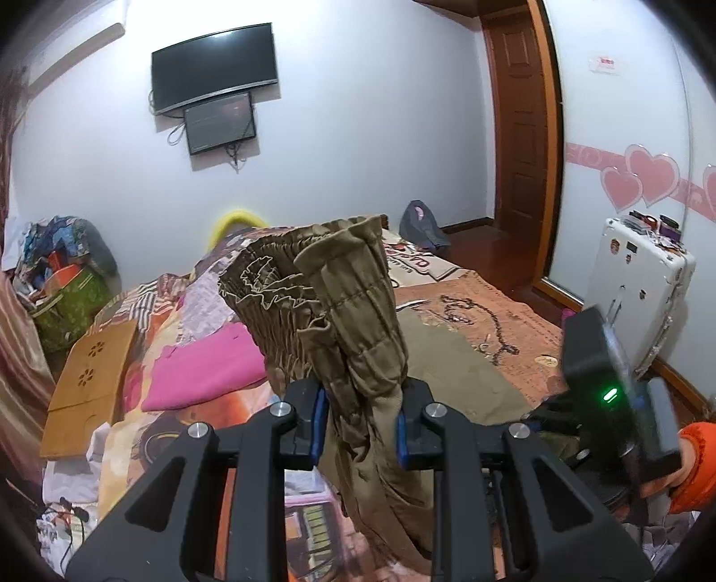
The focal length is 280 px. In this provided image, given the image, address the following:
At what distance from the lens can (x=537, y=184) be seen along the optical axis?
1.705 meters

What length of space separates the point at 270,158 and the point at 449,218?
151.8cm

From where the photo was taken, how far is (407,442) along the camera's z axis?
2.76 inches

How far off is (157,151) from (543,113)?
2.576m

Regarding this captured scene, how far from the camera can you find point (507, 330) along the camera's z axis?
45.1cm

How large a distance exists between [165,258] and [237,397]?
4.915ft

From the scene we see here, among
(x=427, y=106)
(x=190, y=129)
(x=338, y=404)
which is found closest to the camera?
(x=338, y=404)

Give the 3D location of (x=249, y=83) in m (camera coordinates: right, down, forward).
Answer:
(-0.609, -1.141, 1.130)

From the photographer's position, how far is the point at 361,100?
149.4 centimetres

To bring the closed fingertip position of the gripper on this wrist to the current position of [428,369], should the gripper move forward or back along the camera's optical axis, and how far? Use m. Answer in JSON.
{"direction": "forward", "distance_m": 0.189}

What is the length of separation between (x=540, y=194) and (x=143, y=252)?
2.829 metres

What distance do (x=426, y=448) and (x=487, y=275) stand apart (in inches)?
70.03

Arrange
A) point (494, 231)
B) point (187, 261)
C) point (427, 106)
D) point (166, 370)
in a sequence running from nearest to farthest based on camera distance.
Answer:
point (166, 370), point (187, 261), point (427, 106), point (494, 231)

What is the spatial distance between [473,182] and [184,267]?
2.353 metres

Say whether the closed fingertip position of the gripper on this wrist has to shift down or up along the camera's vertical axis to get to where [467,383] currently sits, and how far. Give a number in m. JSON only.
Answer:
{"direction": "down", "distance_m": 0.076}

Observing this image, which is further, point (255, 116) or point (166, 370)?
point (255, 116)

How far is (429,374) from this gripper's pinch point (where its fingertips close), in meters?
0.211

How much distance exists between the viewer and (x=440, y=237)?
5.855 ft

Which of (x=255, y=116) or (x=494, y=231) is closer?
(x=255, y=116)

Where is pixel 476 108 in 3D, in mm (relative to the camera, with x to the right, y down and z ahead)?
(1009, -1546, 1829)

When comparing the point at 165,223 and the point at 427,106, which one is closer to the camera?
the point at 165,223

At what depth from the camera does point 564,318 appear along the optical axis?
45.26 inches

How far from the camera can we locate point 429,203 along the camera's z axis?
2061mm

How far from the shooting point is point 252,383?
407mm

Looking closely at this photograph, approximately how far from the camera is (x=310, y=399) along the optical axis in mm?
89

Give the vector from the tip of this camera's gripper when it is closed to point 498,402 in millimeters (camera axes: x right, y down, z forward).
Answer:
(155, 91, 127)

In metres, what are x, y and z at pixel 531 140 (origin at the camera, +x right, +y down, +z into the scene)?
(1.330, -1.137, 1.583)
